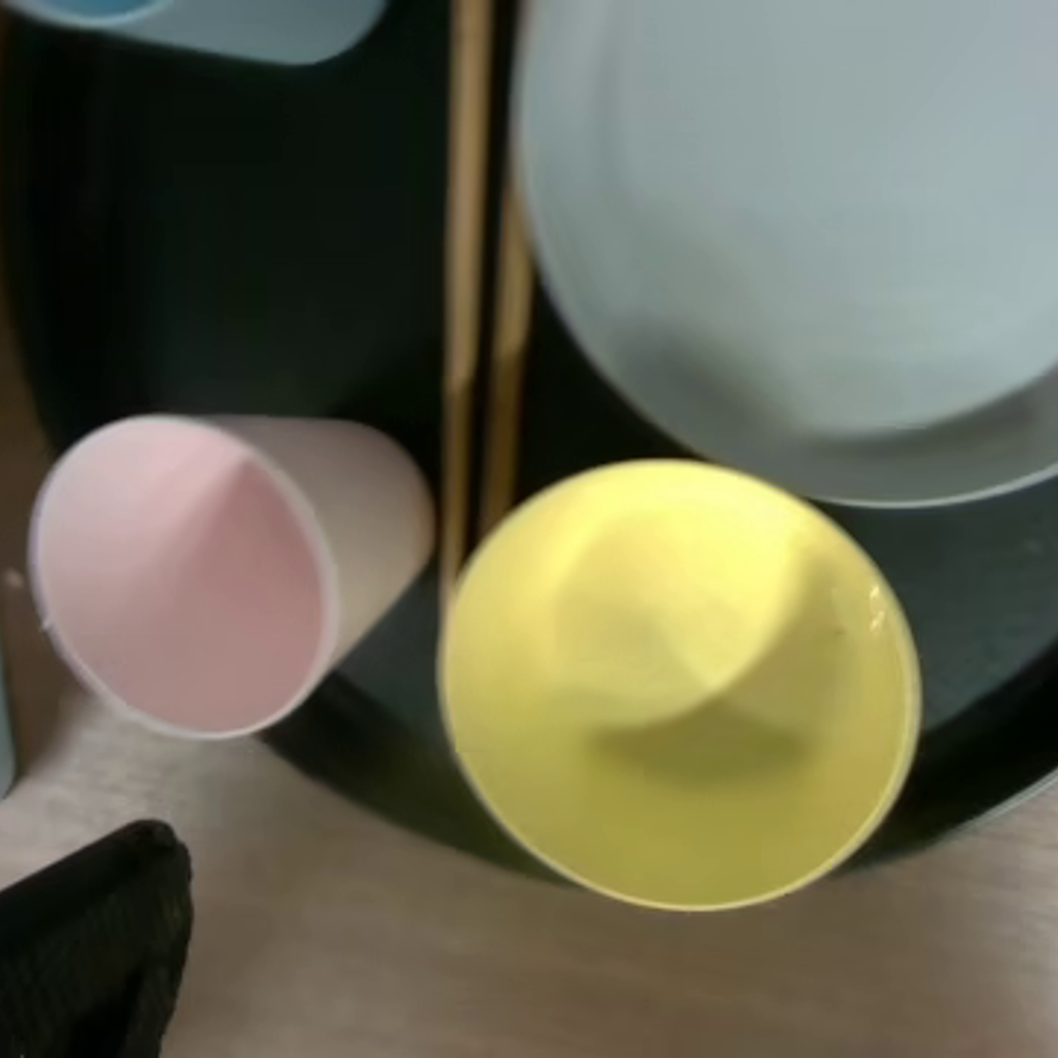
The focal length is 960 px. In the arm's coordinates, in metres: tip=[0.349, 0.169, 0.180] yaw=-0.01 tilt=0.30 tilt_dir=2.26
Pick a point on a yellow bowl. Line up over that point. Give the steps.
Yellow bowl: at (680, 662)
Going straight down, the gripper lands at: (763, 533)
Error right in the picture ≈ -0.025 m
Error up in the picture ≈ -0.042 m
Picture right, in the arm's axes = (cos(yaw), sin(yaw)) = (cos(-0.01), sin(-0.01)) = (1.000, -0.010)
Picture up, in the arm's axes = (-sin(yaw), cos(yaw)) = (0.010, 1.000)
Move = error right * picture right + error up * picture up = -0.025 * (1.000, -0.010) + (-0.042) * (0.010, 1.000) = (-0.025, -0.042) m
Goal = tip + move = (0.349, 0.169) + (-0.025, -0.042) = (0.324, 0.127) m
Length of the move = sqrt((-0.025)^2 + (-0.042)^2) = 0.049 m
Lined up already (within 0.02 m)? 0.049 >= 0.02, so no
